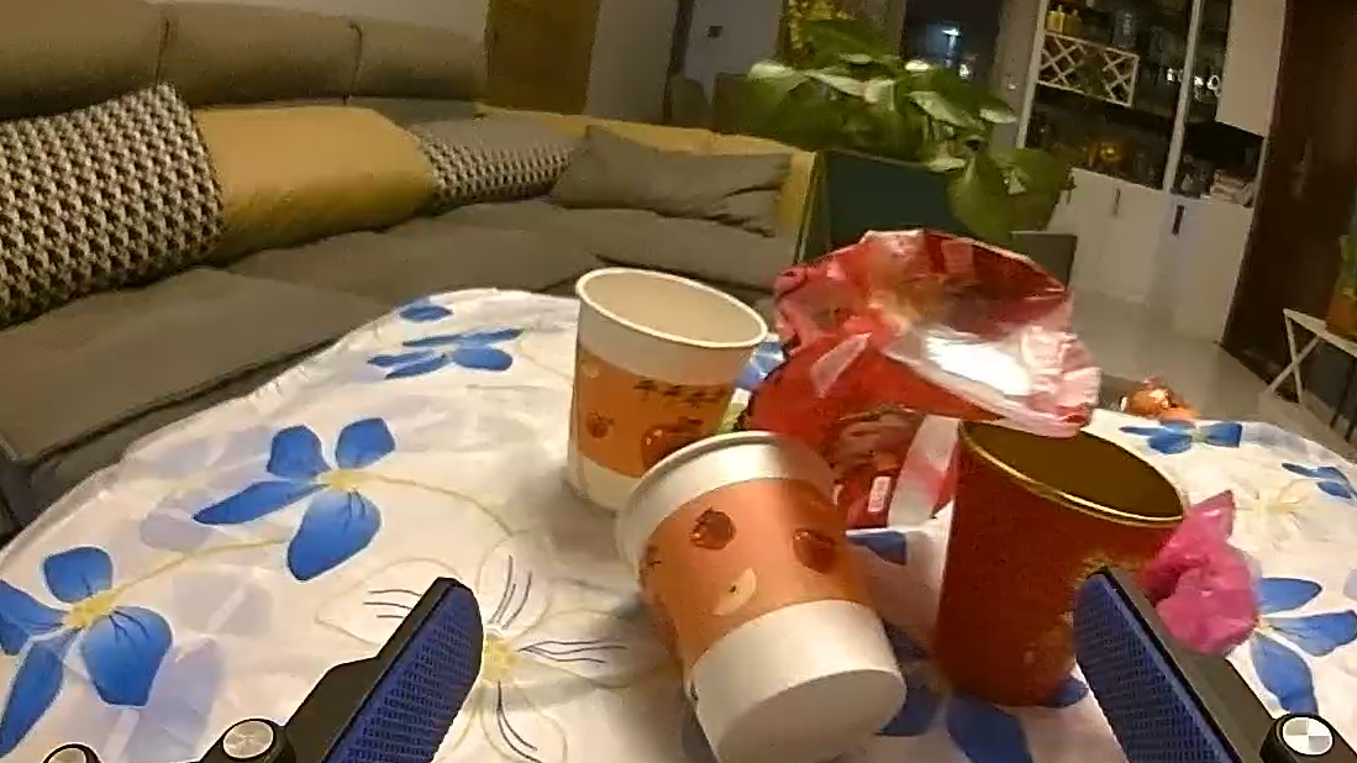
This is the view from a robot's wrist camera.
The tipped paper cup seen at x=764, y=599 measures 56 millimetres across.
The depth of the red cup seen at x=1035, y=566 is 208 millimetres.
